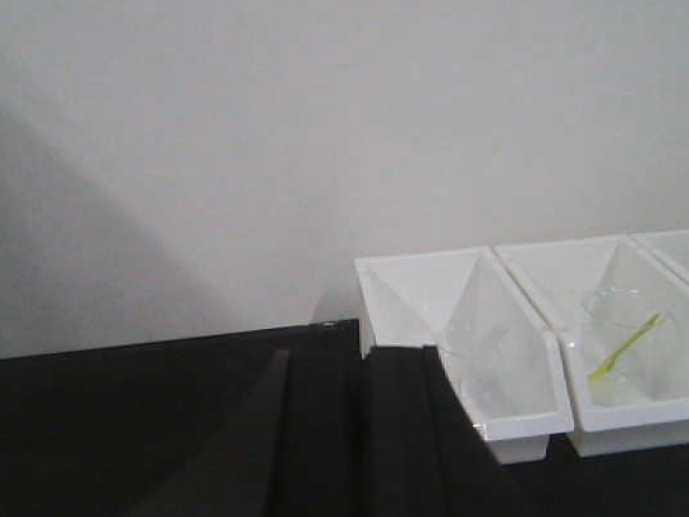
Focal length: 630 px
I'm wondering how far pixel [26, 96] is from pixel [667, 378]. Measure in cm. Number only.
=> 69.4
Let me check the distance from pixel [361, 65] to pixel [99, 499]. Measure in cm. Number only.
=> 48.6
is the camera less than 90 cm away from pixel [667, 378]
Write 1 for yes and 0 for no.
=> 1
